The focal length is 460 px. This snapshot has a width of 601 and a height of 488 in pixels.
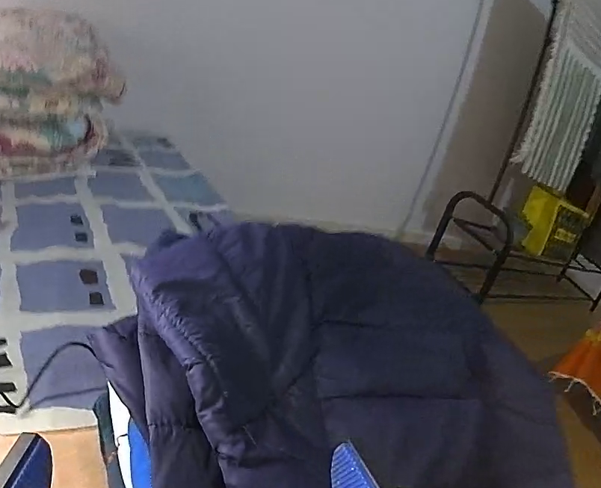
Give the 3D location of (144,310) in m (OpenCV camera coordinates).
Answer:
(-0.079, 0.033, 0.224)

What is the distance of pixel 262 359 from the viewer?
0.218m

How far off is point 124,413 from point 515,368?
0.281 m

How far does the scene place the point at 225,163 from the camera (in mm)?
1447

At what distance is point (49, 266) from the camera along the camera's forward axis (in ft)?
1.782

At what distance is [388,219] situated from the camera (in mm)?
1987

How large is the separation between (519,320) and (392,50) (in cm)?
113.0

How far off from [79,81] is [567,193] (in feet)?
6.795

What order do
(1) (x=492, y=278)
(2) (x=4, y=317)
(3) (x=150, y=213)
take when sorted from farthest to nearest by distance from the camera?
1. (1) (x=492, y=278)
2. (3) (x=150, y=213)
3. (2) (x=4, y=317)

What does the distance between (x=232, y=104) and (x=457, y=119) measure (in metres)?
1.054

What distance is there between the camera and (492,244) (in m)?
1.670

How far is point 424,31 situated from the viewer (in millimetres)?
1605

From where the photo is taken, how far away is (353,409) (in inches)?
8.65

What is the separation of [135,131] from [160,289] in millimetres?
1142

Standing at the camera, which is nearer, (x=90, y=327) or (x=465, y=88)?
(x=90, y=327)

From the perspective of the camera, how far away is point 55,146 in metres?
0.765

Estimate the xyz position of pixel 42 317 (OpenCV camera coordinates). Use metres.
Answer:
(-0.285, 0.077, 0.453)

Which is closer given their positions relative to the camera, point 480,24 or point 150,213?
point 150,213

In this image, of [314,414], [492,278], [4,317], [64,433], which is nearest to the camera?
[314,414]

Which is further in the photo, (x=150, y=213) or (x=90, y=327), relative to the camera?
(x=150, y=213)

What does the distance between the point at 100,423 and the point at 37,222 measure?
17.53 inches

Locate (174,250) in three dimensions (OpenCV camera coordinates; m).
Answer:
(-0.072, 0.003, 0.258)

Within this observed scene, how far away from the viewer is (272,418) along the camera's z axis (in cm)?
19.5
